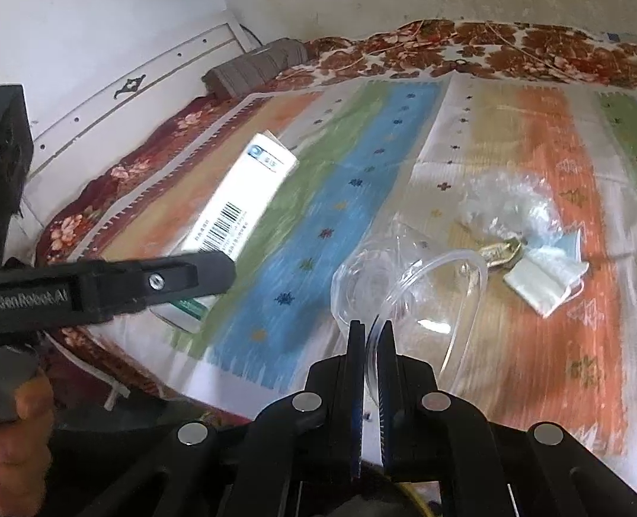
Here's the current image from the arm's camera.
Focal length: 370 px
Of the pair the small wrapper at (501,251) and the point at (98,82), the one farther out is the point at (98,82).
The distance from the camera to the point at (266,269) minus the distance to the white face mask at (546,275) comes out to 172 millimetres.
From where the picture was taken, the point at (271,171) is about 169 millimetres away.
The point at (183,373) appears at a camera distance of 411 millimetres.
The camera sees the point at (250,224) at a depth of 164 millimetres.
